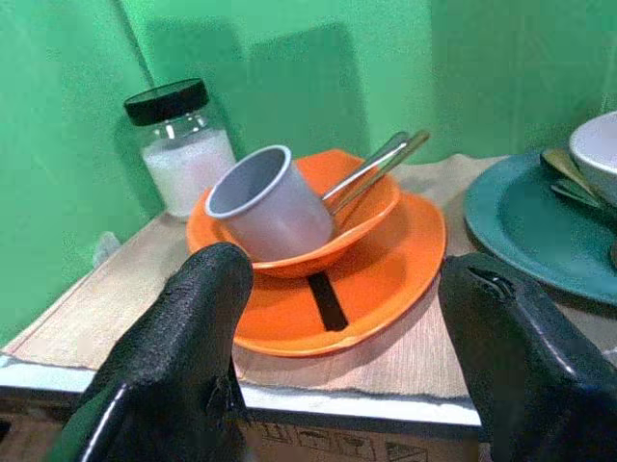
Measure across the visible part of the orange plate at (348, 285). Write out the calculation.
Physical size ≈ 17.7 cm
Endpoints: (241, 345), (445, 232)
Apparent size = sqrt((445 - 241)^2 + (345 - 232)^2) = 233 px
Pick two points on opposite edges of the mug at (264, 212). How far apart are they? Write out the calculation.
Physical size ≈ 6.9 cm
Endpoints: (231, 234), (309, 185)
Apparent size = sqrt((309 - 231)^2 + (234 - 185)^2) = 92 px
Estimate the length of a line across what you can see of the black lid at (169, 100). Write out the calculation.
Physical size ≈ 8.5 cm
Endpoints: (127, 113), (205, 91)
Apparent size = sqrt((205 - 127)^2 + (113 - 91)^2) = 81 px
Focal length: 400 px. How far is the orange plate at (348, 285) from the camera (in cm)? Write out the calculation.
Depth = focal length * physical size / apparent size = 400 * 17.7 / 233 = 30.4 cm
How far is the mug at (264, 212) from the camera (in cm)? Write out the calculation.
Depth = focal length * physical size / apparent size = 400 * 6.9 / 92 = 30.0 cm
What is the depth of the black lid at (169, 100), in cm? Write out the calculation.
Depth = focal length * physical size / apparent size = 400 * 8.5 / 81 = 42.0 cm
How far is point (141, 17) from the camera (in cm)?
45.5
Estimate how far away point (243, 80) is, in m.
0.465
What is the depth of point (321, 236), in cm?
30.5
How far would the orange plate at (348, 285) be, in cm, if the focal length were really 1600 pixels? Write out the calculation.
Depth = focal length * physical size / apparent size = 1600 * 17.7 / 233 = 121.5 cm
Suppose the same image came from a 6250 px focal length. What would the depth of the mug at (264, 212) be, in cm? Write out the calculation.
Depth = focal length * physical size / apparent size = 6250 * 6.9 / 92 = 468.8 cm
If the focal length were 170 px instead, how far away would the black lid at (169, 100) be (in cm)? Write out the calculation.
Depth = focal length * physical size / apparent size = 170 * 8.5 / 81 = 17.8 cm
